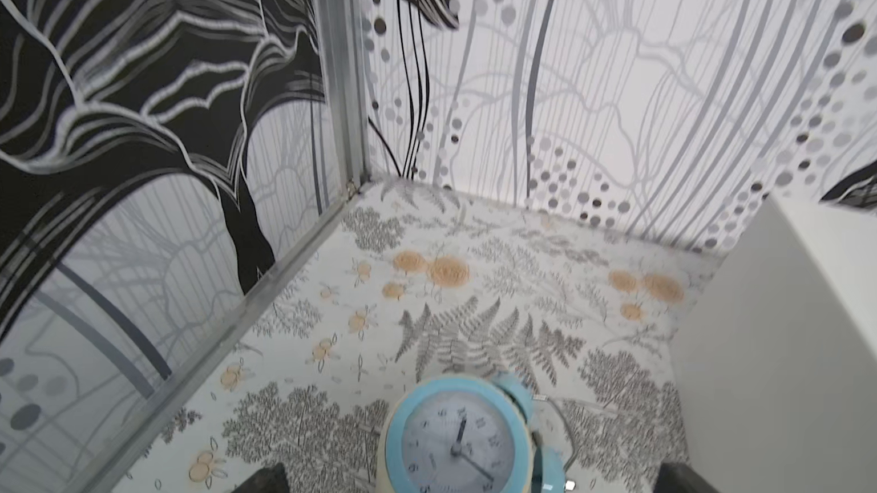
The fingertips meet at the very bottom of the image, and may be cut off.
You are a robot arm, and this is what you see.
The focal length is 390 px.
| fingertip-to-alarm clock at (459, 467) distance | 11.4 cm. |
